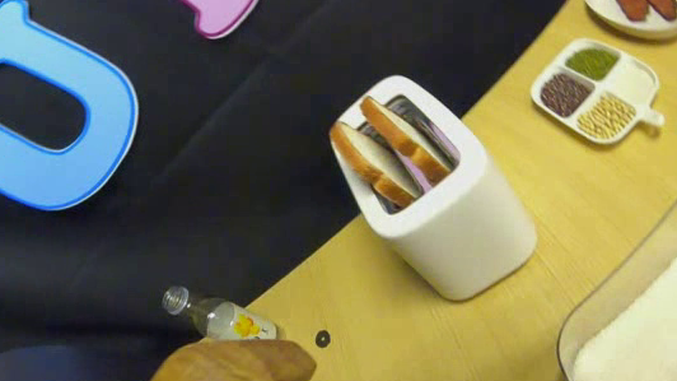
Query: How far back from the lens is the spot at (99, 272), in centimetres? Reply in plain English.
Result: Looks like 56.4 cm.
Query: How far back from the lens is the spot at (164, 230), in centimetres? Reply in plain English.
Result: Looks like 57.7 cm.
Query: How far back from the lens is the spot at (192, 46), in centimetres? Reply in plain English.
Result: Looks like 48.6 cm.
